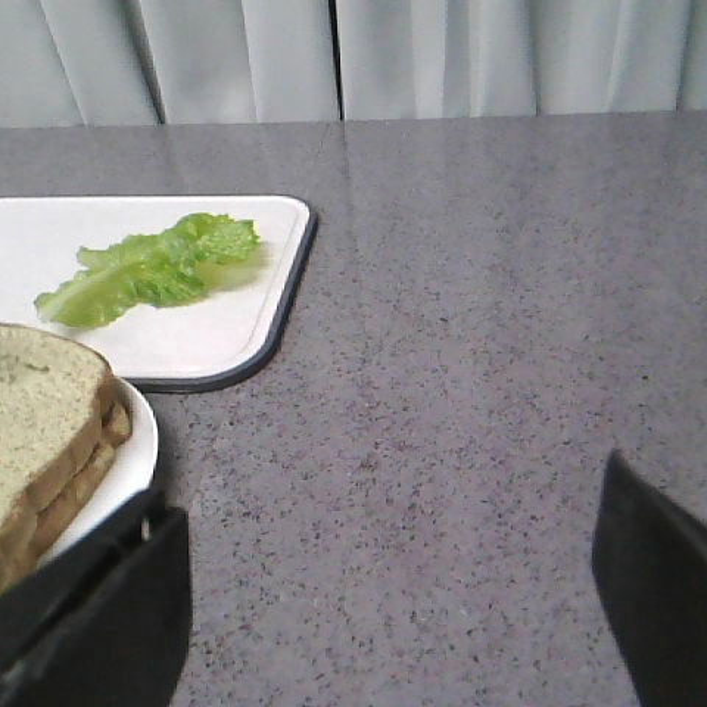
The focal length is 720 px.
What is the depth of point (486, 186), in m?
0.620
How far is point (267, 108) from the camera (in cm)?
76.0
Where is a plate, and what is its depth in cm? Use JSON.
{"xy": [130, 475], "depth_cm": 36.0}
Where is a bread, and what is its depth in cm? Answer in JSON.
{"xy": [15, 420], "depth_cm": 34.9}
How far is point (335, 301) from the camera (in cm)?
49.4
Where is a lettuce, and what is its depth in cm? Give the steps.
Location: (159, 268)
Opposite edges: (36, 305), (259, 237)
Apparent size = sqrt((259 - 36)^2 + (305 - 237)^2) = 233 px
Actual size ≈ 15.1 cm
Distance from the camera = focal length * actual size / apparent size = 720 * 15.1 / 233 = 46.7 cm
